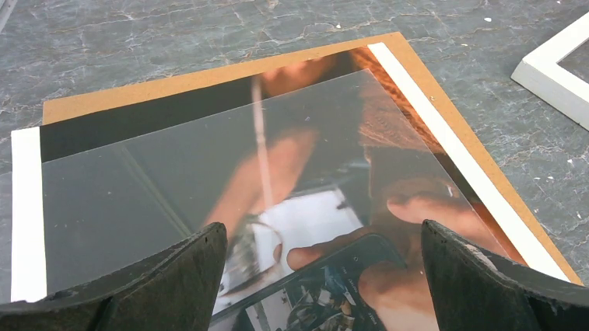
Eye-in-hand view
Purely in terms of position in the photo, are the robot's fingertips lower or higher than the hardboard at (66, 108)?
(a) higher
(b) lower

(b) lower

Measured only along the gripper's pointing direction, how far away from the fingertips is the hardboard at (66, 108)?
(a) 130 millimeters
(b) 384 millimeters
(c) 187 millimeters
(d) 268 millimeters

(a) 130 millimeters

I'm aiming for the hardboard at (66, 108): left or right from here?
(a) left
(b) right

(a) left

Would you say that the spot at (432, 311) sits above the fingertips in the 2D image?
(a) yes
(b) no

(b) no

